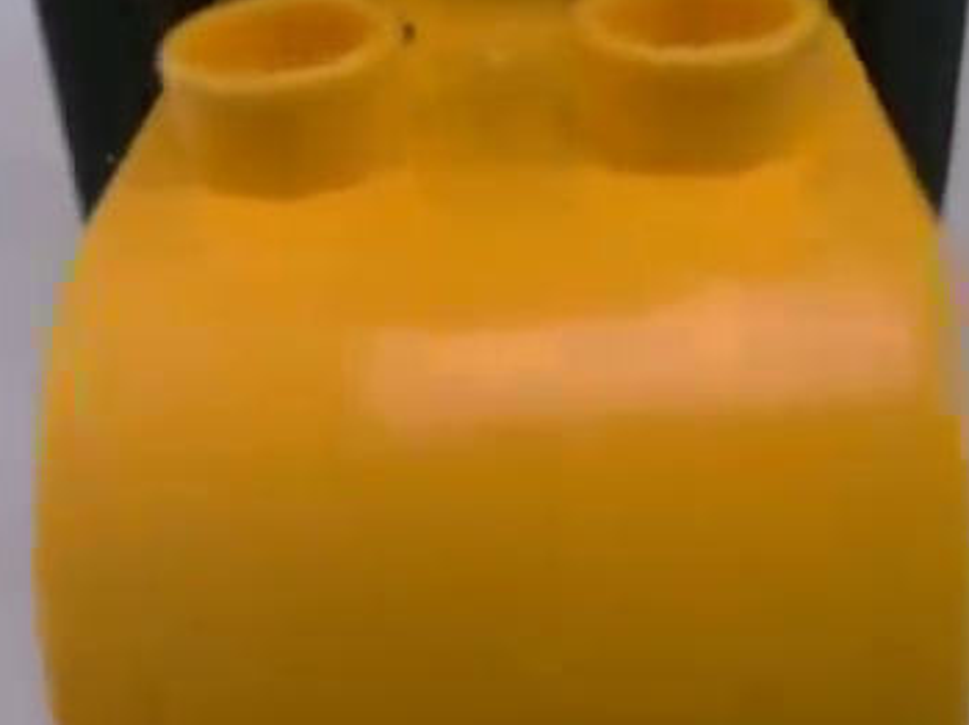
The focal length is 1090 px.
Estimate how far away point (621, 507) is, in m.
0.046
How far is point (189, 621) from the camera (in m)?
0.046
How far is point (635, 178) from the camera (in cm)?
5.0
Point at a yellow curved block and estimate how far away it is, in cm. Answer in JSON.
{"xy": [508, 488], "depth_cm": 4.6}
